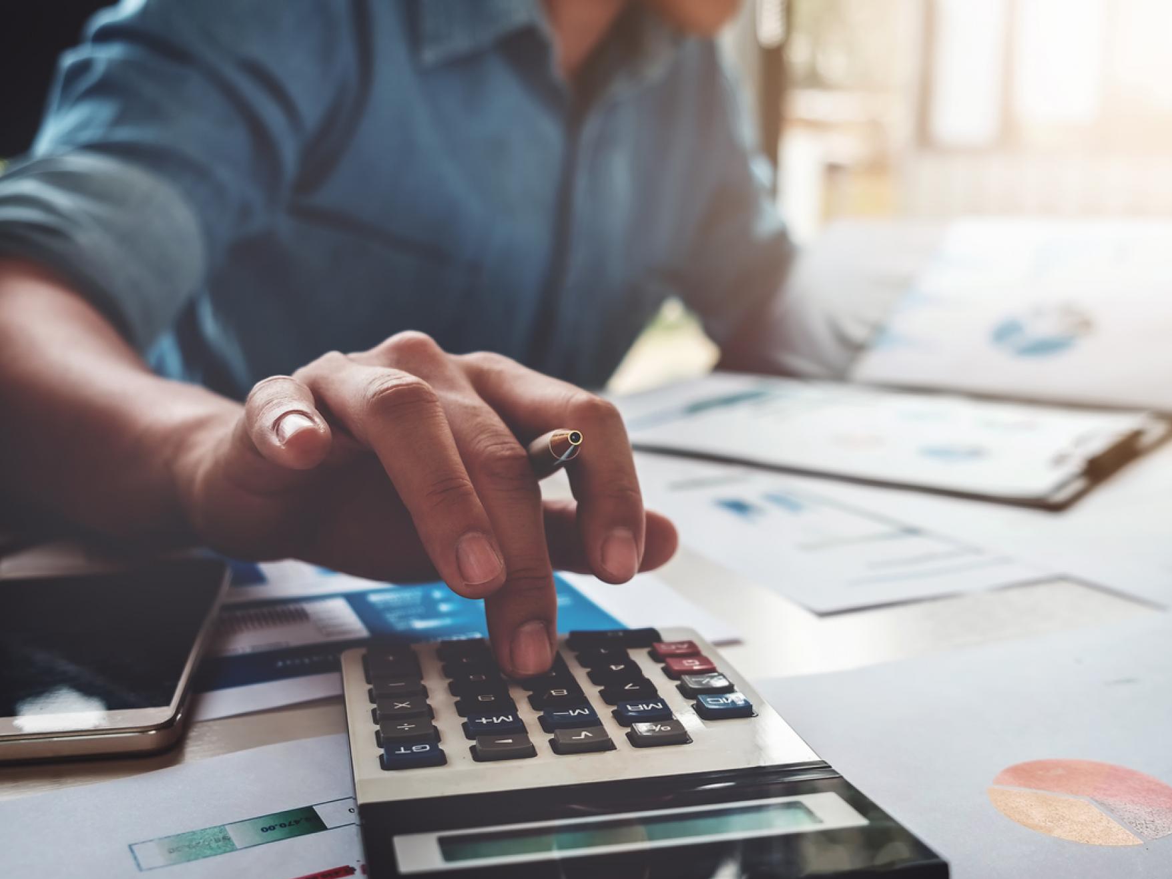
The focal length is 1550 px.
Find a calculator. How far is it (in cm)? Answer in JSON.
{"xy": [609, 789], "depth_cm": 39.1}
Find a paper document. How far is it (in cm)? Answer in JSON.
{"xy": [878, 434], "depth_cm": 84.1}
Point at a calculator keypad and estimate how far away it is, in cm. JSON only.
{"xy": [540, 699], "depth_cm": 43.5}
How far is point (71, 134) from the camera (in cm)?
72.4
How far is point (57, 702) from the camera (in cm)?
43.6
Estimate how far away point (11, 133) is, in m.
0.99
